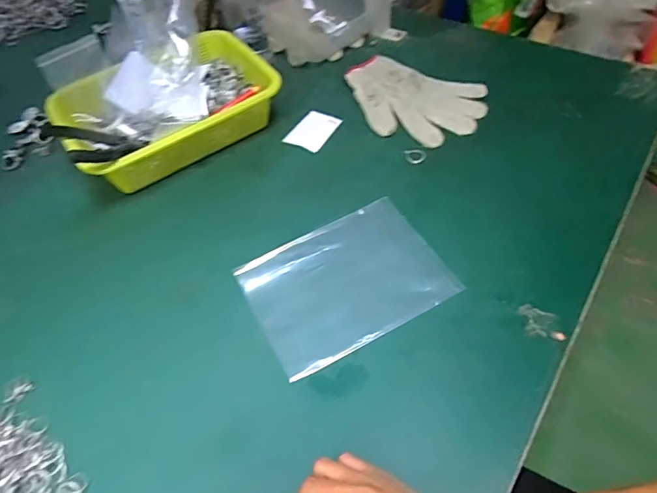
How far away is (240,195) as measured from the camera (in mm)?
595

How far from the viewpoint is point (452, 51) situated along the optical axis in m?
0.821

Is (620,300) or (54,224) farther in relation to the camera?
(620,300)

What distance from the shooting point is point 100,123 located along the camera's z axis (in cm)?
63.7

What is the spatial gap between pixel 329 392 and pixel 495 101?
1.550 ft

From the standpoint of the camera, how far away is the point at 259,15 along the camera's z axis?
0.683 metres

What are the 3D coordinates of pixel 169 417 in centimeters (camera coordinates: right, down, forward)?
(-15.0, 16.1, 43.9)

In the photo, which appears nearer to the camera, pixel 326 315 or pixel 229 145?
pixel 326 315

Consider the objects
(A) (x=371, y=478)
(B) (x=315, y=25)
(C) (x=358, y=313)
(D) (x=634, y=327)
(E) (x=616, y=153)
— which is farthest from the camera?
(D) (x=634, y=327)

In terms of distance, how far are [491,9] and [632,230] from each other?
2.887ft

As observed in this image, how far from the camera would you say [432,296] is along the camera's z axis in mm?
486

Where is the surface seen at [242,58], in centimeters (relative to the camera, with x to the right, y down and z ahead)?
(-12.2, -26.7, 66.4)

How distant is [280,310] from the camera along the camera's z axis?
0.489m

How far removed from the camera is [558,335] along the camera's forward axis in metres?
0.446

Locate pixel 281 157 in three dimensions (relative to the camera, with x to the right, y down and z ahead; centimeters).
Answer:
(-6.2, -11.9, 62.5)

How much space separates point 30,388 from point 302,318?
0.269 meters

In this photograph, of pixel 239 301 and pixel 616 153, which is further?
pixel 616 153

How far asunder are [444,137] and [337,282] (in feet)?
0.859

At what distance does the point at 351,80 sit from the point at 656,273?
3.595 feet

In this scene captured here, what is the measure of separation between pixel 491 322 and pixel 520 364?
0.049 metres

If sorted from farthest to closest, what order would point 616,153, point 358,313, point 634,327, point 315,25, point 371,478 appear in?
point 634,327 > point 315,25 > point 616,153 > point 358,313 > point 371,478

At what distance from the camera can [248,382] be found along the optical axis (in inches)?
17.59

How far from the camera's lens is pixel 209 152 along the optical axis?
2.025ft
